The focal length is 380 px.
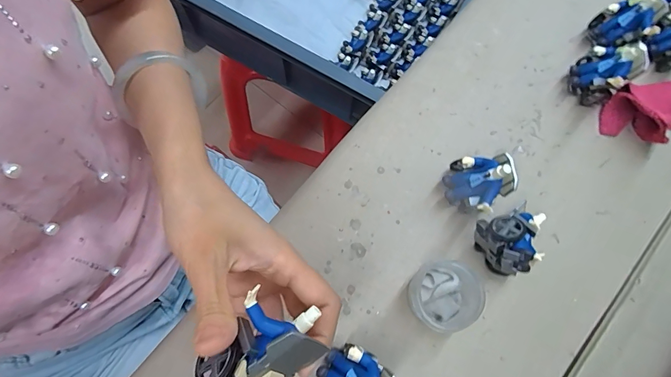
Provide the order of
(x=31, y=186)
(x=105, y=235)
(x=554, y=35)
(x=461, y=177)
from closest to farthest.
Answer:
(x=31, y=186) < (x=105, y=235) < (x=461, y=177) < (x=554, y=35)

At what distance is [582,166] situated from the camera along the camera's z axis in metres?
0.37

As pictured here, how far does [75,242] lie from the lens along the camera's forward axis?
0.27m

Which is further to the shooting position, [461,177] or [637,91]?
[637,91]

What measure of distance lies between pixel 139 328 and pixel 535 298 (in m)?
0.41

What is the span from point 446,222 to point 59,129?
11.63 inches

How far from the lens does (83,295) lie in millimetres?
300

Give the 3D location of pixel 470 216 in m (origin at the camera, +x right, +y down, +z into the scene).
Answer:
(0.125, 0.026, 0.346)

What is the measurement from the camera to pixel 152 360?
0.30 metres

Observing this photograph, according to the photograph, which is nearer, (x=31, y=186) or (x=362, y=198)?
(x=31, y=186)

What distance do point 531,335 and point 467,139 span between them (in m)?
0.19

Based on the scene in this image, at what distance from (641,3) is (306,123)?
92.1 centimetres

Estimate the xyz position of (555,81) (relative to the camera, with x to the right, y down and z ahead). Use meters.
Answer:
(0.236, -0.114, 0.401)

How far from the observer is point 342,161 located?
0.36 metres

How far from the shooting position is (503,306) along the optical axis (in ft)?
1.07

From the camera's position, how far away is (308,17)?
675 millimetres

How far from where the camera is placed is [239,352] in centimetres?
19.1

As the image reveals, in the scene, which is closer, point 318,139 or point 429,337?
point 429,337

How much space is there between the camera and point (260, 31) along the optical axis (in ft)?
1.77

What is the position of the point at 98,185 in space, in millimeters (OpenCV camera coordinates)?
(-163, -2, 265)

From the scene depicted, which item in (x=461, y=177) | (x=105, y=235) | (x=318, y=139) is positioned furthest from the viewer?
(x=318, y=139)

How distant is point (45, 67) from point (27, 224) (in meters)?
0.10

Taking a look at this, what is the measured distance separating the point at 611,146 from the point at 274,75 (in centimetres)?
47.4
